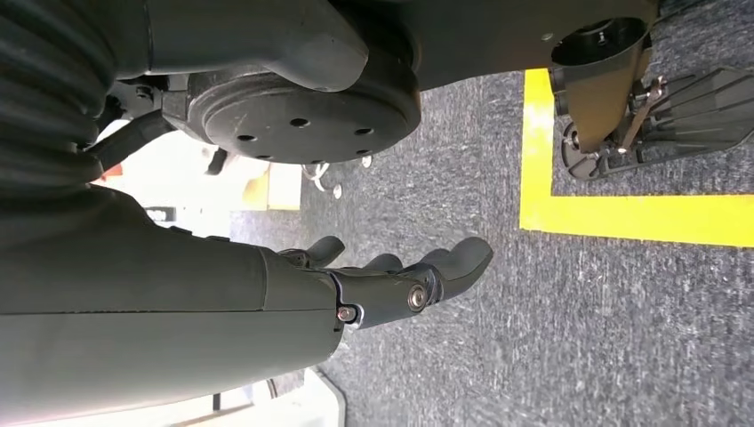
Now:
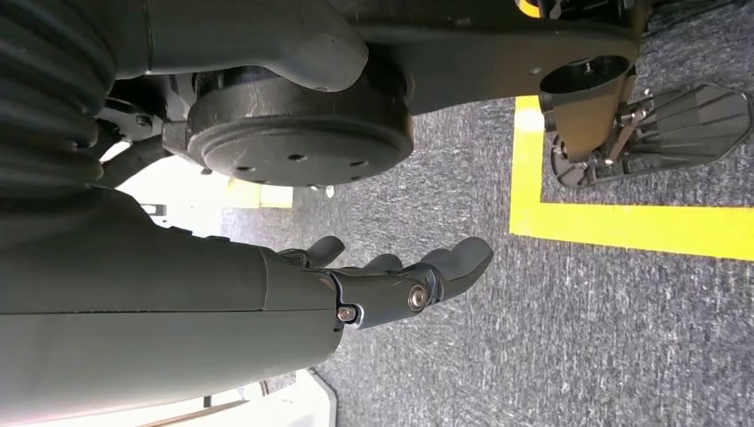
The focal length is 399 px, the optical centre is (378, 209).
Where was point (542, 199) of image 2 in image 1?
[553, 193]
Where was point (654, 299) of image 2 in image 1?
[672, 292]
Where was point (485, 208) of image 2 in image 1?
[495, 204]
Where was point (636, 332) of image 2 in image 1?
[653, 326]
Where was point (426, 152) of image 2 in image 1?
[433, 149]
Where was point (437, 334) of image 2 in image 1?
[447, 333]
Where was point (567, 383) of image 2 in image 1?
[582, 381]
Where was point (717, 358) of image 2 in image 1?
[741, 351]
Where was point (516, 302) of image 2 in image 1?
[527, 299]
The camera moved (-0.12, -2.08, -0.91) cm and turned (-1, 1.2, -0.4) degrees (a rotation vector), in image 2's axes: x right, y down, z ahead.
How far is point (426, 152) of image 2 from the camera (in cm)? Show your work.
Same point in image 1: (433, 149)
Lens distortion: small
Corrected for the turn = (433, 149) rotated by (1, -1.2, 0.4) degrees = (425, 142)
Parallax in y = 142 - 152 = -10 px
Pixels from centre = 142 - 209 = -67 px
Depth = (focal length * move down - pixels from centre * move ahead) / parallax = (399 * (-2.08) - (-67) * (-0.91)) / (-10) = (-829.92 - 60.97) / (-10) = -890.89 / (-10) = 89.1 cm
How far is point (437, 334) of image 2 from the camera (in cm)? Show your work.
Same point in image 1: (447, 333)
Lens distortion: small
Corrected for the turn = (447, 333) rotated by (1, -1.2, 0.4) degrees = (437, 325)
Parallax in y = 325 - 334 = -9 px, too small to triangulate
Estimated depth ≈ 85.4 cm
